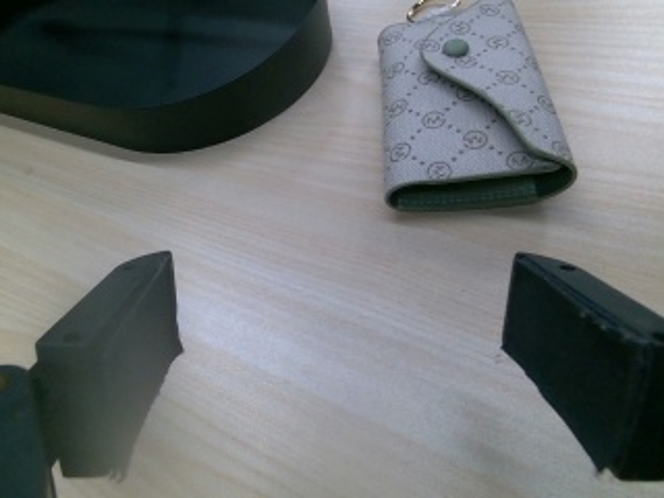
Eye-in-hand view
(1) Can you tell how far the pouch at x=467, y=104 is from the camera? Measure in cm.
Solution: 17.8
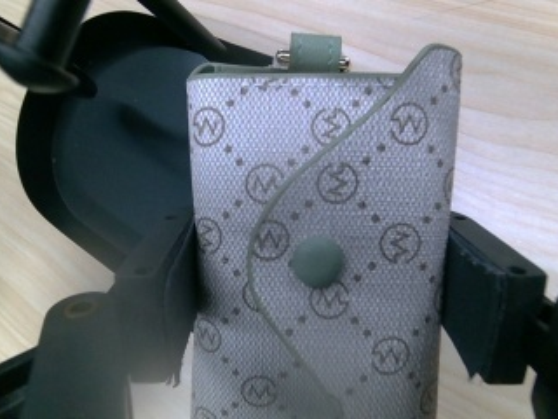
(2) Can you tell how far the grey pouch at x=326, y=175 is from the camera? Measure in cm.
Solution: 7.5
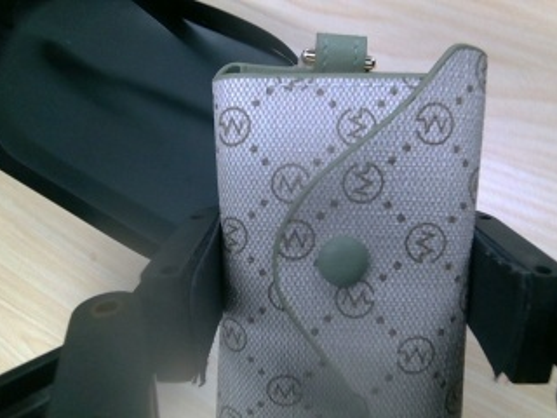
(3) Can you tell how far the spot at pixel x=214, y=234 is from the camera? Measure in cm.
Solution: 8.5
